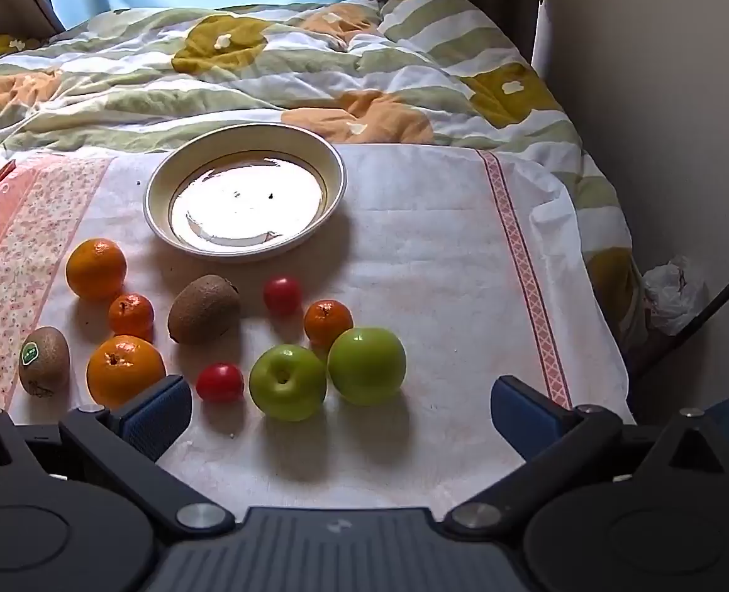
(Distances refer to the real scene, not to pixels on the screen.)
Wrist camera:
How far do you reckon the spot at pixel (2, 241) is from the spot at pixel (482, 440)? -> About 53.9cm
So how far is the spot at pixel (186, 193) from the spot at pixel (398, 176)? -> About 22.7cm
does the spot at pixel (186, 193) sit closer to the lens than the spot at pixel (464, 106) does
Yes or no? -> Yes
Give the depth of the spot at pixel (398, 176) relative to the camera. -> About 49.4cm
how far away is the spot at pixel (2, 241) from the camera in this shot -> About 42.2cm
What is the depth value of the spot at pixel (666, 281)? -> About 76.5cm
Give the depth of the spot at pixel (482, 440) relative to the camera. -> About 32.5cm
Camera-to-spot at pixel (121, 241) range? -> About 42.7cm
